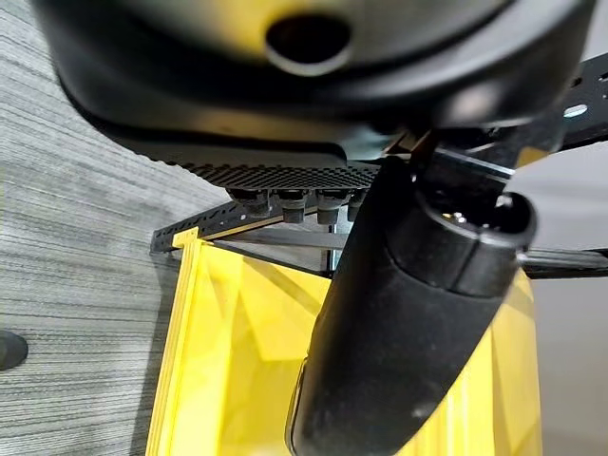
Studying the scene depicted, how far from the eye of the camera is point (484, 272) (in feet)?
0.220

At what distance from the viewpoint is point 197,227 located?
0.498 m

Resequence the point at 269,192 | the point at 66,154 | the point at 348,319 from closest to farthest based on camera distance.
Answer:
the point at 348,319 < the point at 269,192 < the point at 66,154

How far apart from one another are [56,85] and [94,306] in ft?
1.381

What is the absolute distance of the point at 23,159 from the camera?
49.0cm

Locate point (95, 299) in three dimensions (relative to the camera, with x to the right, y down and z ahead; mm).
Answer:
(-422, 115, 547)

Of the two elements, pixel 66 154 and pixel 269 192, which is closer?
pixel 269 192

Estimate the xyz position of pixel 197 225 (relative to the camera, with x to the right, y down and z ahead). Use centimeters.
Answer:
(-21.0, -2.4, 50.2)

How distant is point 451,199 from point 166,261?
0.685m

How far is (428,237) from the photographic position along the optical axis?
0.070 meters

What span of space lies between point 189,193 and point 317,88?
710 mm

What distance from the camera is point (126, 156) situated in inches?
23.70

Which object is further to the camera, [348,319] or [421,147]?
[348,319]

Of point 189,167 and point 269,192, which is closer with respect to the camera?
point 189,167

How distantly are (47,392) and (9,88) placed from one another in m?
0.530

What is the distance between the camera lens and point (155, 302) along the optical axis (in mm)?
619

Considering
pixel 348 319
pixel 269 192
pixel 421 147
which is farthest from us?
pixel 269 192

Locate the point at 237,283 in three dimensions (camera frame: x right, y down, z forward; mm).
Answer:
(-146, 82, 527)

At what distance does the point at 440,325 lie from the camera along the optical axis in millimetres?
77

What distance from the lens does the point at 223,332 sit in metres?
0.502

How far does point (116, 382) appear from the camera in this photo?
55.9cm

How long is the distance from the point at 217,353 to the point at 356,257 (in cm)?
48.2

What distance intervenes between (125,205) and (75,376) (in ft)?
1.084
